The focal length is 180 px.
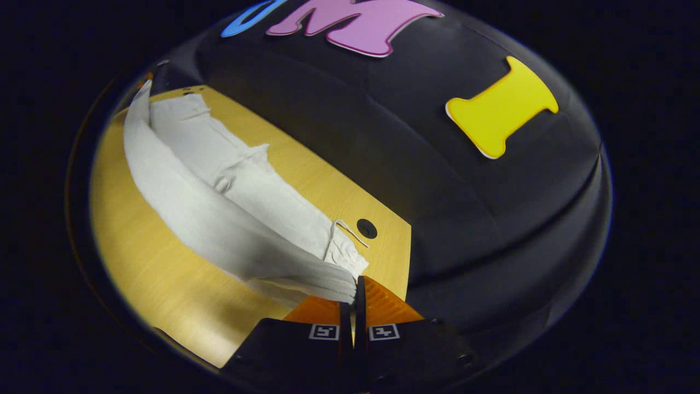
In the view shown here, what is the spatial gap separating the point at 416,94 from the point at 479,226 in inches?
16.17

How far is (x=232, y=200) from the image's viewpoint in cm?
22.1

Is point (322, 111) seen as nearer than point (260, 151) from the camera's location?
No

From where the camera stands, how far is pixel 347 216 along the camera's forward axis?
362 millimetres

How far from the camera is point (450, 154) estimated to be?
1.068 feet

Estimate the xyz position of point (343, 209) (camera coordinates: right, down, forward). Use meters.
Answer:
(-0.017, 0.020, 0.370)

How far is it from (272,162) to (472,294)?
645mm

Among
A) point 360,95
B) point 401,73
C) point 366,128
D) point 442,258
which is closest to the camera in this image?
point 401,73

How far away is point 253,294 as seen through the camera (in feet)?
0.545

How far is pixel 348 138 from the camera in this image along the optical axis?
393 mm

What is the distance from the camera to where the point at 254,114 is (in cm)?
42.7

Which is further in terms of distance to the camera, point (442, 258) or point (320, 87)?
point (442, 258)

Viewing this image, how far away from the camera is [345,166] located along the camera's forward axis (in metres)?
0.452

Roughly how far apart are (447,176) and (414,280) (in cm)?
39.7

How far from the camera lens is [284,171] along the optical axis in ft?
1.143

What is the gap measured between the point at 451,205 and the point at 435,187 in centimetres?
7.7

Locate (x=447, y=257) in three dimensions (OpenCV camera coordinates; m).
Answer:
(0.296, 0.195, 0.454)

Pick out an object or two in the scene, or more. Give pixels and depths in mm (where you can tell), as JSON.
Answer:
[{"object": "drawstring", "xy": [350, 231], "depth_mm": 333}, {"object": "trousers", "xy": [229, 219]}]
